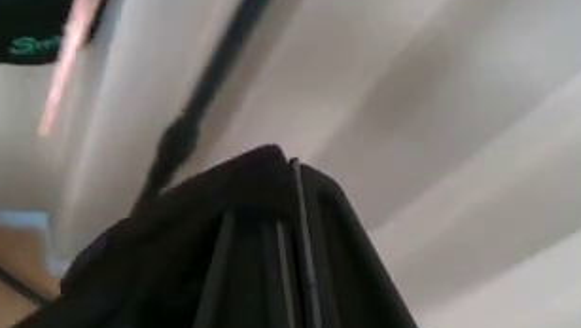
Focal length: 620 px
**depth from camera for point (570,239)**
The distance from the camera to point (570,239) is 72.8 centimeters.

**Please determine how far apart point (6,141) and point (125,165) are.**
As the crow flies, point (6,141) to point (125,165) is 23.5 centimeters.

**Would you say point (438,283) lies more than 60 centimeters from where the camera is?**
yes

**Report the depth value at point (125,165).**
Point (125,165) lies at roughly 104.9 centimeters from the camera.

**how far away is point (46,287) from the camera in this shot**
Looking through the camera, point (46,287) is about 127.7 centimeters away.

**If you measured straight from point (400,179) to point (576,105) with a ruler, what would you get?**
The distance of point (400,179) from point (576,105) is about 22.1 centimeters.

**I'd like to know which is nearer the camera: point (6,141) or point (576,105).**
Between point (6,141) and point (576,105), the lens is nearest to point (576,105).

